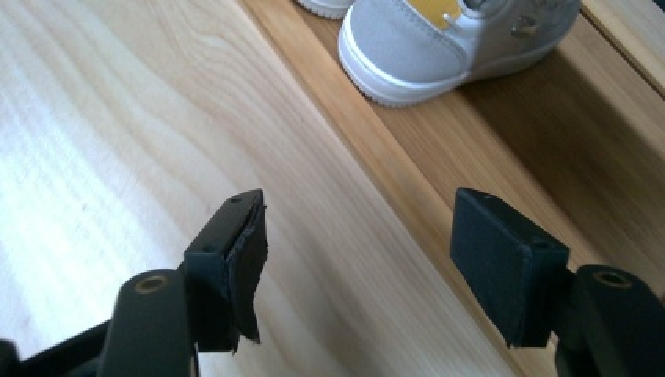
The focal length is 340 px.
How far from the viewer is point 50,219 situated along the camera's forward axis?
0.448 feet

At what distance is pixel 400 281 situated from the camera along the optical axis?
15.6 centimetres

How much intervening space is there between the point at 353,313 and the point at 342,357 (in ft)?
0.059

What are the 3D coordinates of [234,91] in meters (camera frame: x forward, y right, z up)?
(0.170, -0.048, 0.049)

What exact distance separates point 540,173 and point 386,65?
108 mm

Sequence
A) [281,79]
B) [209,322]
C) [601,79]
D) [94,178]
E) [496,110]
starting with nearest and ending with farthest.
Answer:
[209,322] → [94,178] → [281,79] → [496,110] → [601,79]

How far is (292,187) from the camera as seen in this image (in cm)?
16.1

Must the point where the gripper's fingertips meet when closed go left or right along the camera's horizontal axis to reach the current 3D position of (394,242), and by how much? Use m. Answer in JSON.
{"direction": "right", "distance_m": 0.021}

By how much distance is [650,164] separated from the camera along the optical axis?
210 mm

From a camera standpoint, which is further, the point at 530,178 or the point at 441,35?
the point at 530,178

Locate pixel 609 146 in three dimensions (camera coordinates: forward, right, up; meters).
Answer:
(0.208, 0.171, 0.026)

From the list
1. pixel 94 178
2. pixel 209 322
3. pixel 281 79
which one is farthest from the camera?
pixel 281 79

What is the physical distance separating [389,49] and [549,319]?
0.424 ft

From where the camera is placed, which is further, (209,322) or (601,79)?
(601,79)

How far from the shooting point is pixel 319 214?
15.9 cm

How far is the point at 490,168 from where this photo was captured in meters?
0.185

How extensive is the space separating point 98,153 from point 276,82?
8.9 cm

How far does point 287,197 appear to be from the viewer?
0.159 meters

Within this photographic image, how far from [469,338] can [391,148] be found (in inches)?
3.83

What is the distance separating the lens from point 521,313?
2.76 inches

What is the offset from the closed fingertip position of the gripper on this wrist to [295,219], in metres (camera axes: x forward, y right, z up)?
(0.044, -0.025, -0.005)

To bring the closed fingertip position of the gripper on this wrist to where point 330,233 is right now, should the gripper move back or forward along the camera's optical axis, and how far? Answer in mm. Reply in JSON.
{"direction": "forward", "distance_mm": 45}

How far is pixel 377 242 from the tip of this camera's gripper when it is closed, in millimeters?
52

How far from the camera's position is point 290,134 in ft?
0.555

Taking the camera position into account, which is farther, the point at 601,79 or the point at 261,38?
the point at 601,79

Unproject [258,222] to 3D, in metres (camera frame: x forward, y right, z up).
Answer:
(0.088, -0.019, -0.008)

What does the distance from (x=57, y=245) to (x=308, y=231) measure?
0.330ft
